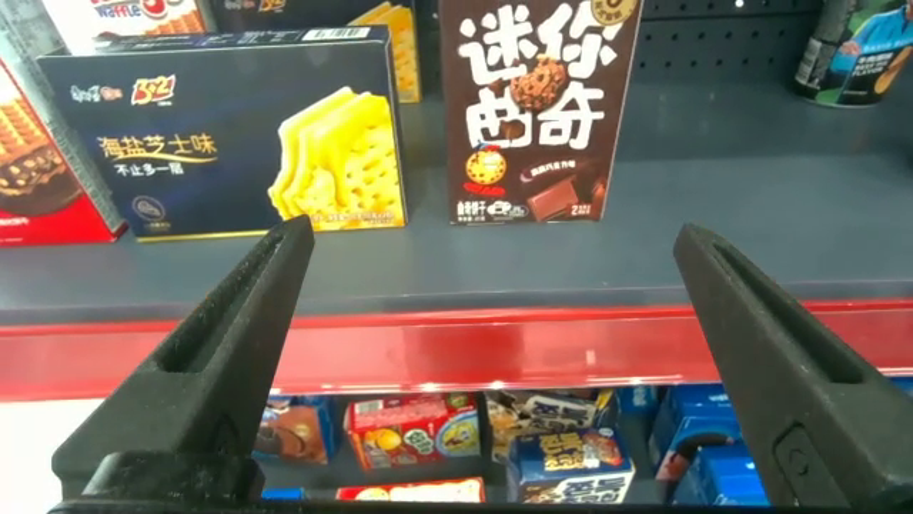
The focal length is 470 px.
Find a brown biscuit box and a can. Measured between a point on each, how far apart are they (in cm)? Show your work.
Brown biscuit box: pixel (534, 52), depth ≈ 21.5 cm
Can: pixel (858, 50), depth ≈ 37.2 cm
Gap across the image ≈ 29.4 cm
Depth gap = 37.2 - 21.5 = 15.7 cm
Distance = sqrt(gap across the image^2 + depth gap^2) = sqrt(29.4^2 + 15.7^2) = 33.3 cm
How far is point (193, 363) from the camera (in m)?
0.08
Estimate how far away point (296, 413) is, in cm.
56.4
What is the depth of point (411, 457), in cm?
59.3
